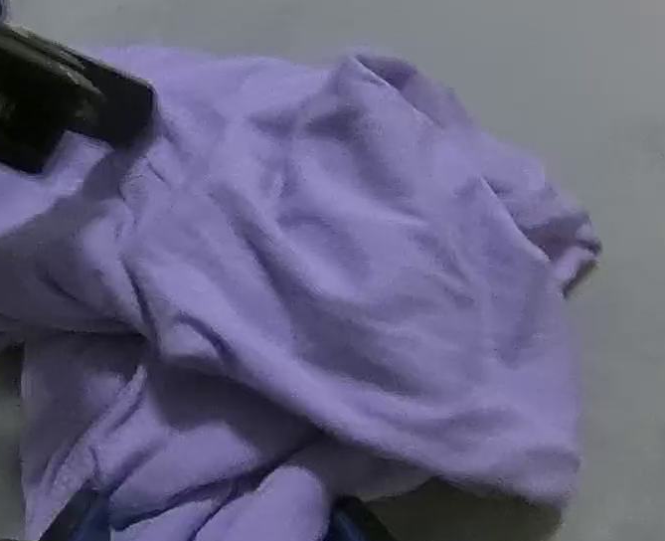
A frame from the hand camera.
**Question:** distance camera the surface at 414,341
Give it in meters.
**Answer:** 0.124 meters.

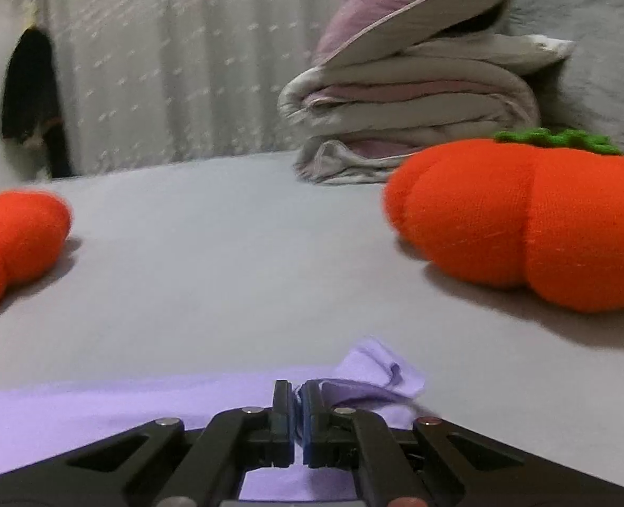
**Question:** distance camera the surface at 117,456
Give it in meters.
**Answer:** 0.068 meters.

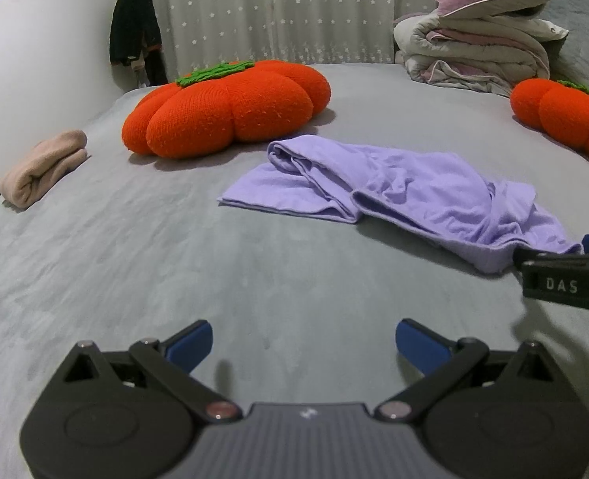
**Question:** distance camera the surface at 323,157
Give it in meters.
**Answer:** 0.290 meters.

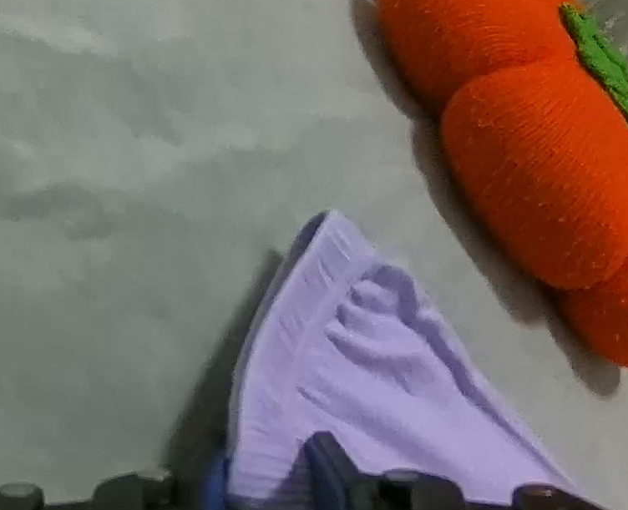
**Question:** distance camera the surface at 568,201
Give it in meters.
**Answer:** 0.320 meters.

